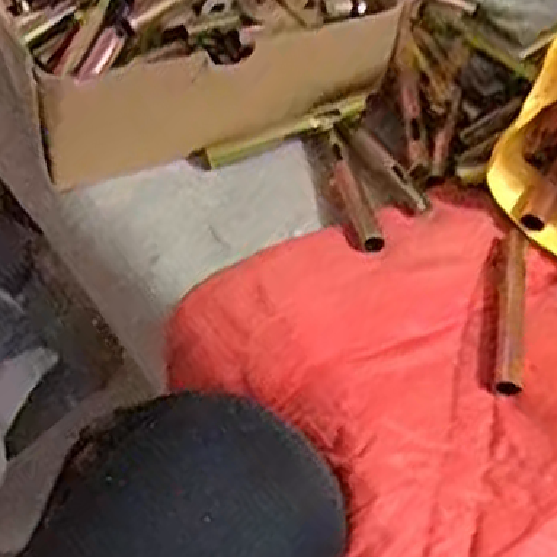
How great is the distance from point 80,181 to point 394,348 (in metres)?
0.188

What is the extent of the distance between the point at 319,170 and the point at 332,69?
0.050 m

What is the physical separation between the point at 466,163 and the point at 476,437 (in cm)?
15.8

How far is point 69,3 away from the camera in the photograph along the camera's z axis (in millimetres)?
525

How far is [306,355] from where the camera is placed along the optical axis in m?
0.426

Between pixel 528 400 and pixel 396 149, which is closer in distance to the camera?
pixel 528 400

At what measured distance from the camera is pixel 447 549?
37.7cm

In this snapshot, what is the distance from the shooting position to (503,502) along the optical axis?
15.51 inches

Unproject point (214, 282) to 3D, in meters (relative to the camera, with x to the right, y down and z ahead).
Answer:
(-0.029, 0.002, 0.461)

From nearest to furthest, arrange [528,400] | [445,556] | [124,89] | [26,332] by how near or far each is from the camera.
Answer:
[445,556], [528,400], [124,89], [26,332]

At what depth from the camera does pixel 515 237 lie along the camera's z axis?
0.482 meters

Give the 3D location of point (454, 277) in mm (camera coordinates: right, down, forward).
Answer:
(80, 0, 470)

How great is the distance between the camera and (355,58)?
514 millimetres

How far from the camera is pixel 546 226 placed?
0.478 meters

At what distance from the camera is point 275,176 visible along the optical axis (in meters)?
0.522

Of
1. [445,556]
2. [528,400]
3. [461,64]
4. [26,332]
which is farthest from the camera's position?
[26,332]

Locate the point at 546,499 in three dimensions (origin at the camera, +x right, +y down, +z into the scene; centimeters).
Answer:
(10.4, 8.6, 39.6)

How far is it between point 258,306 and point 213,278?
0.104 feet

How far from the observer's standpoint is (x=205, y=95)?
49.5cm

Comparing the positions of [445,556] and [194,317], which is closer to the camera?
[445,556]

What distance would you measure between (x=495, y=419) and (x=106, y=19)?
269 millimetres

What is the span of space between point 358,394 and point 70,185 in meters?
0.197

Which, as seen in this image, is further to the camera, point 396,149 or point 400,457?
point 396,149
